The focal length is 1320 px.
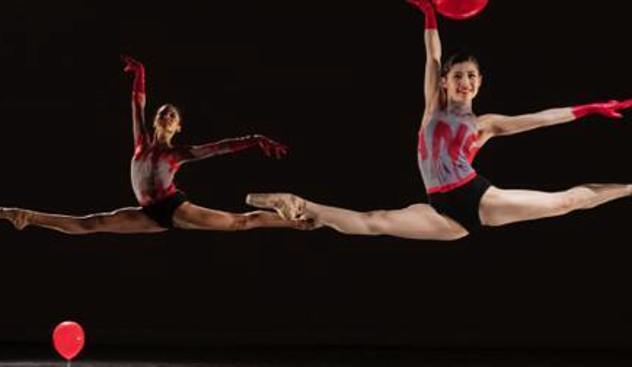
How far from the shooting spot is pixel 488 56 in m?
8.80

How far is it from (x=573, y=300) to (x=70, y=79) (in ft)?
12.4

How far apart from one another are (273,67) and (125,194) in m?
1.33

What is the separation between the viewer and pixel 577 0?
28.9 feet

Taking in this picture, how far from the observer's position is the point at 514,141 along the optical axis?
8.68 meters

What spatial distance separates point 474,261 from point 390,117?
1.12m

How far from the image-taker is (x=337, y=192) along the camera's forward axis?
8.92 m

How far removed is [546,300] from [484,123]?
136cm

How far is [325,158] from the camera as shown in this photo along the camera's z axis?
8.95 m

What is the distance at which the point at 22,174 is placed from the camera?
9255mm

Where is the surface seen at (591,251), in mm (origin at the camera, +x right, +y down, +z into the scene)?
(1832, 450, 8691)

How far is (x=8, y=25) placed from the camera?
30.6ft

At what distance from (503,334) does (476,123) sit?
1533mm

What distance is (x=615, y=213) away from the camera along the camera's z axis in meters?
8.70

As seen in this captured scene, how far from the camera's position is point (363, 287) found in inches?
351

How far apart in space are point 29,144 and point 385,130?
2497mm

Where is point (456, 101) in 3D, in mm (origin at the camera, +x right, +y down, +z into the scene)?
(873, -511, 8148)

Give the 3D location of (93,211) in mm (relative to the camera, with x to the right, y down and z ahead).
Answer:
(-1532, 196, 9147)
